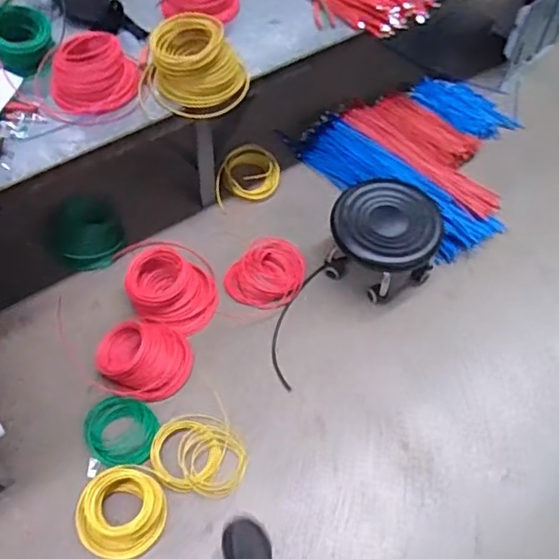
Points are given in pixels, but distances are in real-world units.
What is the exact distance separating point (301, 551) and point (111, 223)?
1.05m

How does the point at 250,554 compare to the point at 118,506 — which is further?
the point at 118,506

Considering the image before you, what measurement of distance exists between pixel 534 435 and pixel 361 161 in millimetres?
974

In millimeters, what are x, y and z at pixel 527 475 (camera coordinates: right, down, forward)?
(630, 500, 1473)

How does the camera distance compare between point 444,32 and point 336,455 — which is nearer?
point 336,455

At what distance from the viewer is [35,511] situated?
1.36 metres

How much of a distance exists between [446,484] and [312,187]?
3.271ft

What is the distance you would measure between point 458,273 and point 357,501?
29.34 inches

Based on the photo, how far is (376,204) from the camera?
64.61 inches

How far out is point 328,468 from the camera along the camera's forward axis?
1.47 meters

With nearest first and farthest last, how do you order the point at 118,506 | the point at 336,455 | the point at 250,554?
the point at 250,554
the point at 118,506
the point at 336,455

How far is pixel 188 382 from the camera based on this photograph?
157.1cm

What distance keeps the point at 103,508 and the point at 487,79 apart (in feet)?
6.28

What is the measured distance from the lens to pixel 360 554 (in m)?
1.35

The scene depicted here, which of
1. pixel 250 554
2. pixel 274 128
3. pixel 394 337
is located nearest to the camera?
pixel 250 554

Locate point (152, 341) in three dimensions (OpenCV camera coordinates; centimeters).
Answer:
(-34.2, 16.7, 154.1)

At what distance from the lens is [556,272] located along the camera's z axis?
5.869ft

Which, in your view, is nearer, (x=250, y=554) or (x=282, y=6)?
(x=250, y=554)

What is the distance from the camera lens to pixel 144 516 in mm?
1324

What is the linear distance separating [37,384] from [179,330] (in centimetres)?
41.2

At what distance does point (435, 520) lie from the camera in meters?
1.39

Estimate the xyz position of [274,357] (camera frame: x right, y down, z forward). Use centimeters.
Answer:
(-1.6, 22.0, 162.0)

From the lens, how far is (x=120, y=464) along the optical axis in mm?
1392
